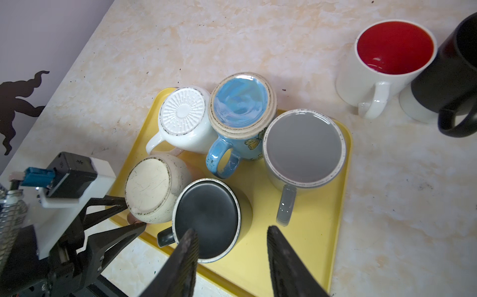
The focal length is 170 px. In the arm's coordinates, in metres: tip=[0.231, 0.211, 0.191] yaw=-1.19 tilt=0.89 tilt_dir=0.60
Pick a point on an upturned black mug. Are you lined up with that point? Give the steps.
Upturned black mug: at (206, 218)
Where the gripper would land if lowered vertically: (259, 221)
Error right in the picture ≈ -0.049 m
Error up in the picture ≈ 0.007 m
Picture right, in the arm's axes = (cos(yaw), sin(yaw)) = (cos(-1.19), sin(-1.19)) = (0.372, -0.928)
Picture up, in the arm's axes = (-sin(yaw), cos(yaw)) = (0.928, 0.372)
Move = error right × picture right + error up × picture up = -0.049 × (0.372, -0.928) + 0.007 × (0.928, 0.372) = (-0.012, 0.048) m
Target = tip + move = (0.231, 0.211) + (-0.012, 0.048) = (0.219, 0.259) m
Distance to move = √((-0.012)² + 0.048²) = 0.049 m
Lined up (within 0.02 m)? 0.049 ≥ 0.02, so no
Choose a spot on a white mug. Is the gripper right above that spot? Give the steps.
White mug: at (184, 113)
Where the gripper would land if lowered vertically: (259, 221)
Error right in the picture ≈ -0.091 m
Error up in the picture ≈ 0.139 m
Picture right, in the arm's axes = (cos(yaw), sin(yaw)) = (cos(-1.19), sin(-1.19)) = (0.372, -0.928)
Picture up, in the arm's axes = (-sin(yaw), cos(yaw)) = (0.928, 0.372)
Move = error right × picture right + error up × picture up = -0.091 × (0.372, -0.928) + 0.139 × (0.928, 0.372) = (0.095, 0.136) m
Target = tip + move = (0.231, 0.211) + (0.095, 0.136) = (0.326, 0.347) m
Distance to move = √(0.095² + 0.136²) = 0.166 m
Lined up (within 0.02 m)? 0.166 ≥ 0.02, so no
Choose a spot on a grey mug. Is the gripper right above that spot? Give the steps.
Grey mug: at (304, 147)
Where the gripper would land if lowered vertically: (259, 221)
Error right in the picture ≈ 0.059 m
Error up in the picture ≈ 0.067 m
Picture right, in the arm's axes = (cos(yaw), sin(yaw)) = (cos(-1.19), sin(-1.19)) = (0.372, -0.928)
Picture up, in the arm's axes = (-sin(yaw), cos(yaw)) = (0.928, 0.372)
Move = error right × picture right + error up × picture up = 0.059 × (0.372, -0.928) + 0.067 × (0.928, 0.372) = (0.084, -0.030) m
Target = tip + move = (0.231, 0.211) + (0.084, -0.030) = (0.315, 0.181) m
Distance to move = √(0.084² + (-0.030)²) = 0.089 m
Lined up (within 0.02 m)? 0.089 ≥ 0.02, so no
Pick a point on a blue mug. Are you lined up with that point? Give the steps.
Blue mug: at (241, 103)
Where the gripper would land if lowered vertically: (259, 221)
Error right in the picture ≈ -0.002 m
Error up in the picture ≈ 0.124 m
Picture right, in the arm's axes = (cos(yaw), sin(yaw)) = (cos(-1.19), sin(-1.19)) = (0.372, -0.928)
Picture up, in the arm's axes = (-sin(yaw), cos(yaw)) = (0.928, 0.372)
Move = error right × picture right + error up × picture up = -0.002 × (0.372, -0.928) + 0.124 × (0.928, 0.372) = (0.114, 0.048) m
Target = tip + move = (0.231, 0.211) + (0.114, 0.048) = (0.345, 0.259) m
Distance to move = √(0.114² + 0.048²) = 0.124 m
Lined up (within 0.02 m)? 0.124 ≥ 0.02, so no
